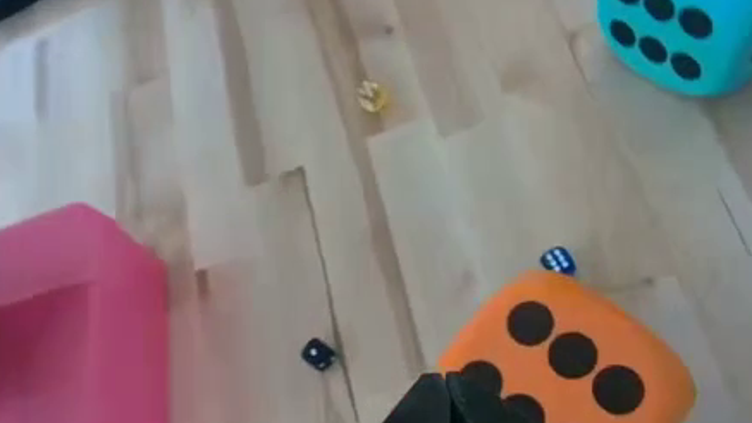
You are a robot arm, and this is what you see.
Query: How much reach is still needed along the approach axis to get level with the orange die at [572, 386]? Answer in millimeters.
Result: 76
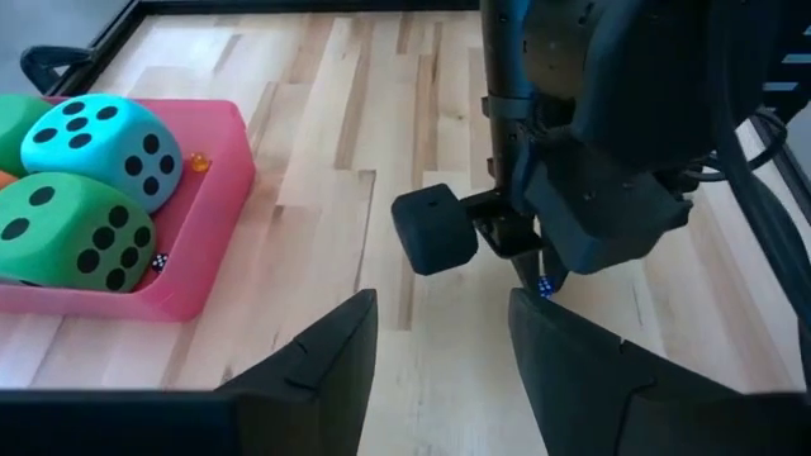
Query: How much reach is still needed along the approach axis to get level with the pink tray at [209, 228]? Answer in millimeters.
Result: 201
